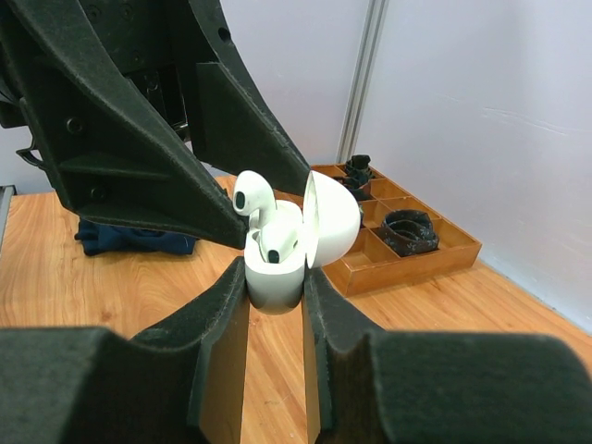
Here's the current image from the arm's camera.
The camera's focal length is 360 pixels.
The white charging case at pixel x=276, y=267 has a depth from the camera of 11 cm.
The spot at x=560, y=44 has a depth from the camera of 51 cm.
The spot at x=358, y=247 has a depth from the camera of 59 cm.
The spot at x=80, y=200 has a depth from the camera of 15 cm.
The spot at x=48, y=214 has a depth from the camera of 58 cm.
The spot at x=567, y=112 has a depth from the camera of 52 cm.
